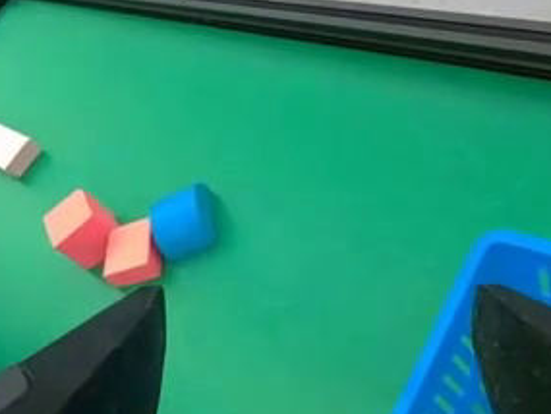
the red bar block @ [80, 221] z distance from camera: 0.351 metres
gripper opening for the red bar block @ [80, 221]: 0.038 metres
